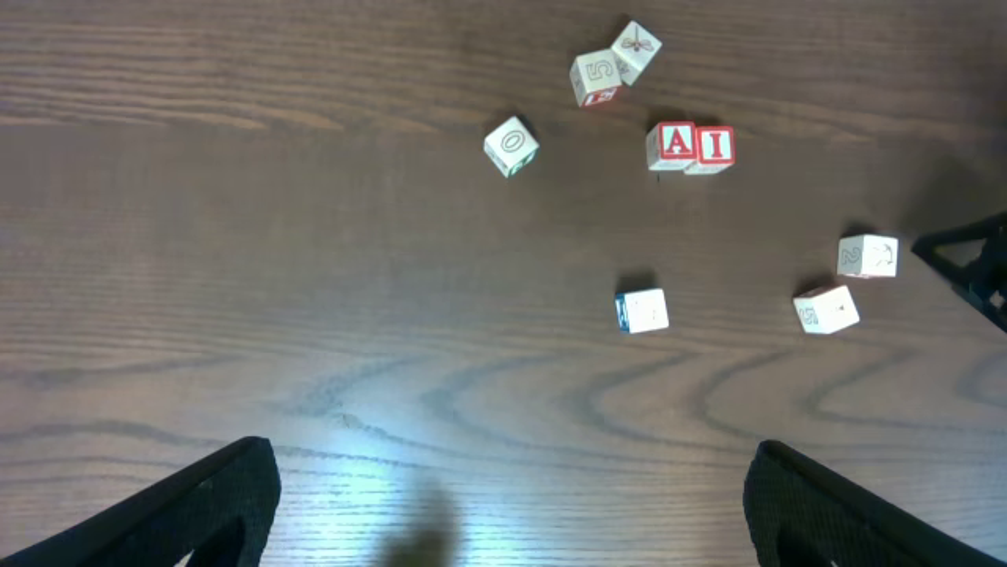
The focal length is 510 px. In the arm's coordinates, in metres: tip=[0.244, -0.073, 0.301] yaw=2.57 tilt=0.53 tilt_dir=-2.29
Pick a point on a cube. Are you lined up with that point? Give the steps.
Cube: at (869, 251)
Where the gripper would land: (471, 355)
Error right in the image: about 0.315 m
Error up in the image: about 0.084 m
Image right, in the arm's axes = (cos(yaw), sin(yaw)) = (cos(2.57), sin(2.57)) = (-0.841, 0.541)
Image up, in the arm's axes = (-sin(yaw), cos(yaw)) = (-0.541, -0.841)
Move = error right * image right + error up * image up = 0.315 * (-0.841, 0.541) + 0.084 * (-0.541, -0.841) = (-0.310, 0.100) m
Goal = tip + move = (0.244, -0.073) + (-0.310, 0.100) = (-0.066, 0.027) m
Length of the move = sqrt((-0.310)^2 + 0.100^2) = 0.326 m
Lined up (within 0.02 m)? 0.326 >= 0.02, so no
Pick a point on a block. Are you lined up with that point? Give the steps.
Block: at (509, 147)
Where the gripper would land: (471, 355)
Error right in the image: about 0.026 m
Error up in the image: about 0.157 m
Image right, in the arm's axes = (cos(yaw), sin(yaw)) = (cos(2.57), sin(2.57)) = (-0.841, 0.541)
Image up, in the arm's axes = (-sin(yaw), cos(yaw)) = (-0.541, -0.841)
Move = error right * image right + error up * image up = 0.026 * (-0.841, 0.541) + 0.157 * (-0.541, -0.841) = (-0.107, -0.118) m
Goal = tip + move = (0.244, -0.073) + (-0.107, -0.118) = (0.137, -0.191) m
Length of the move = sqrt((-0.107)^2 + (-0.118)^2) = 0.159 m
Lined up (within 0.02 m)? 0.159 >= 0.02, so no
